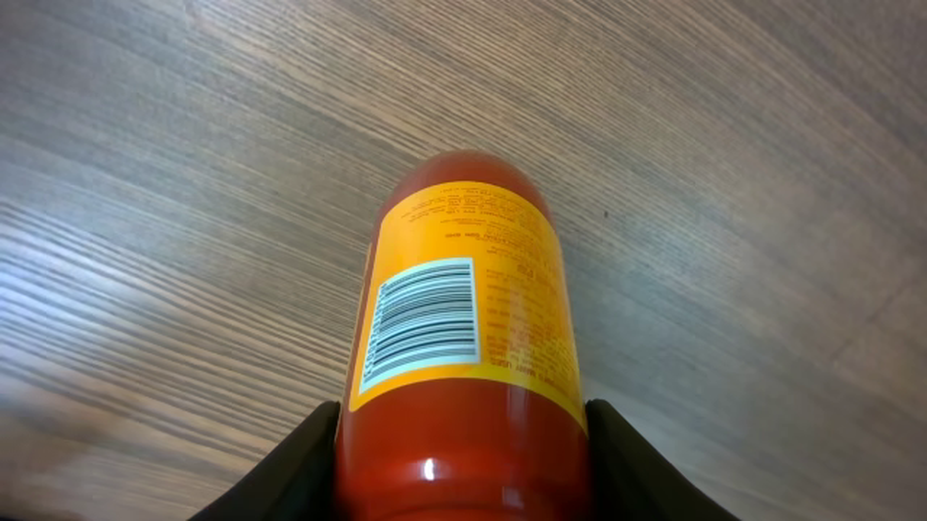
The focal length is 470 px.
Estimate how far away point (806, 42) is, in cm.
26.8
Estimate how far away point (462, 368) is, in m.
0.07
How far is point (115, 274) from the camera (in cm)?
27.2
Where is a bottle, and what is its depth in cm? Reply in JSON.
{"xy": [461, 440], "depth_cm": 6.5}
